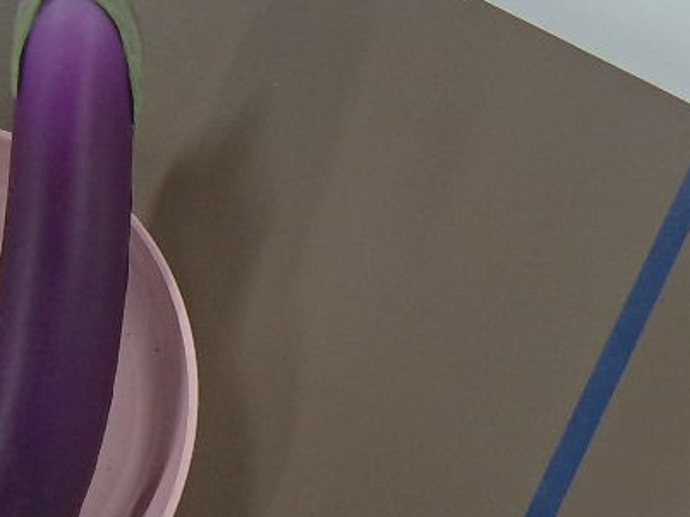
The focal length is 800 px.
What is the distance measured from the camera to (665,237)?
0.299 m

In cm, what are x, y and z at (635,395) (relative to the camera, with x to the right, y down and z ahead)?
(10.8, 5.1, 28.9)

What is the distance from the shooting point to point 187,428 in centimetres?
26.5

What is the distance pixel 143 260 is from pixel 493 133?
0.460ft

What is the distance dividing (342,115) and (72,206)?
115 millimetres

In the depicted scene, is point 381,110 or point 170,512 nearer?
point 170,512

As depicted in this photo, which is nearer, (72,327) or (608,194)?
(72,327)

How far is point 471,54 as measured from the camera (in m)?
0.317

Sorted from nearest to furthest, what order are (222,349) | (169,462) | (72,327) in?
(72,327), (169,462), (222,349)

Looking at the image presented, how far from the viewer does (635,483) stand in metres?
0.284

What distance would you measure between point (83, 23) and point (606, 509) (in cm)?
24.0

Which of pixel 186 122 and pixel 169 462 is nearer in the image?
pixel 169 462

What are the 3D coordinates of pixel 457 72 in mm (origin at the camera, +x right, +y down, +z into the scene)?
(45, -74, 316)

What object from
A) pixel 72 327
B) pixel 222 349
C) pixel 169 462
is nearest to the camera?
pixel 72 327

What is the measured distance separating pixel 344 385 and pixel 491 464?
0.202 feet

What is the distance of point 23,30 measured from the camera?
0.813 feet

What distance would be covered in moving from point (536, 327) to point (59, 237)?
0.552 ft

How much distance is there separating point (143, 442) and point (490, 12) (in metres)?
0.212

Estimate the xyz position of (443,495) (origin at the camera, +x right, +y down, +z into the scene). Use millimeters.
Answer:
(36, 86, 286)

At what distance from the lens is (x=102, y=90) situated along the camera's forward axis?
0.248 meters

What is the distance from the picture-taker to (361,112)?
0.315 metres

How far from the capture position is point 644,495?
283 millimetres

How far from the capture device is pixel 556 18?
0.421 metres
